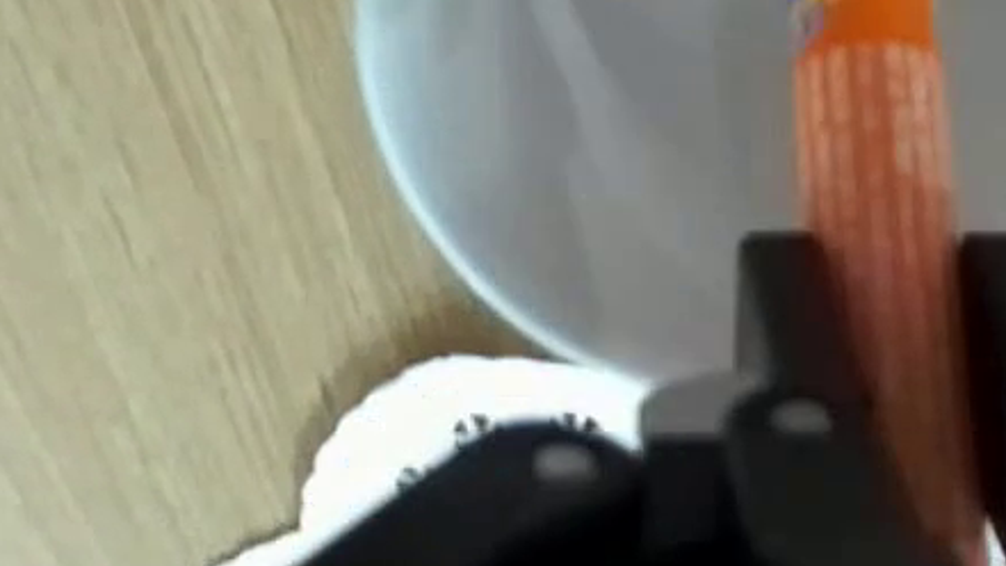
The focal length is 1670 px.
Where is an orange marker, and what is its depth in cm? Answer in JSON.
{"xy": [867, 115], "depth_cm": 16.6}
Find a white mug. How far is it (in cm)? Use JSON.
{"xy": [573, 39], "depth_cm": 21.8}
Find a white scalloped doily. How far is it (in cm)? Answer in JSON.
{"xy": [503, 382], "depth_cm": 28.9}
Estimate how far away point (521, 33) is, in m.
0.202
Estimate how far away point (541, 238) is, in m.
0.184
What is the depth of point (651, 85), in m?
0.225
